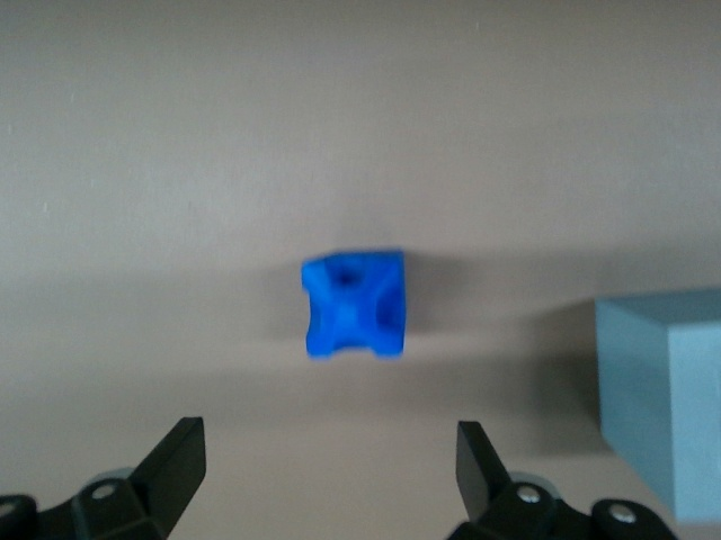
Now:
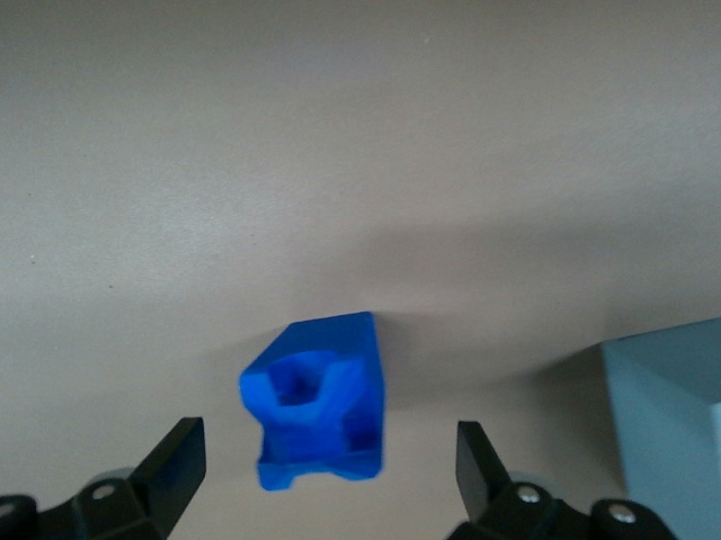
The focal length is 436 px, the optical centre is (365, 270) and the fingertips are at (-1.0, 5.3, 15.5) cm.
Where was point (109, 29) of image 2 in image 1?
out of view
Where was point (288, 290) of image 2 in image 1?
[336, 223]
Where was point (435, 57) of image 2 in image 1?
[482, 40]
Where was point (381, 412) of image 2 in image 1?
[403, 330]
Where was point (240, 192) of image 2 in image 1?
[306, 138]
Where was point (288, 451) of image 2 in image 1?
[334, 326]
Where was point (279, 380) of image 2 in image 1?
[331, 274]
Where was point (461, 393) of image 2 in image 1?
[469, 329]
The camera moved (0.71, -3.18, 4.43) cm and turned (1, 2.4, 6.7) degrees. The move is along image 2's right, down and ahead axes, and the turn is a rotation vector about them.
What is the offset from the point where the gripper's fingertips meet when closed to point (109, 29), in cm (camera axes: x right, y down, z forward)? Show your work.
Match in image 1: out of view, so can't triangulate
Depth ≈ 21.8 cm
Right of the camera ≈ -13.0 cm
Down from the camera ≈ -12.3 cm
From the fingertips = (right, down, depth) - fingertips = (-13.0, -12.3, 21.8) - (-1.0, 5.3, 15.5) = (-12.0, -17.6, 6.3) cm
Between the fingers? no
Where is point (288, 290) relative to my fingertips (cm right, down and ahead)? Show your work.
Match in image 1: (336, 223)
Lens distortion: small
Corrected for the turn = (336, 223) rotated by (-1, -2.4, -6.7) degrees = (313, 235)
Parallax in y = 235 - 290 = -55 px
Pixels from centre = 235 - 270 = -35 px
Depth = (focal length * move down - pixels from centre * move ahead) / parallax = (436 * (-3.18) - (-35) * 4.43) / (-55) = (-1386.48 - (-155.05)) / (-55) = -1231.43 / (-55) = 22.4 cm
Right of the camera = (x - centre x) * depth / focal length = (288 - 365) * 22.4 / 436 = -4.0 cm
Down from the camera = (y - centre y) * depth / focal length = (290 - 270) * 22.4 / 436 = 1.0 cm
From the fingertips = (right, down, depth) - fingertips = (-4.0, 1.0, 22.4) - (-1.0, 5.3, 15.5) = (-3.0, -4.3, 6.9) cm
Between the fingers? no
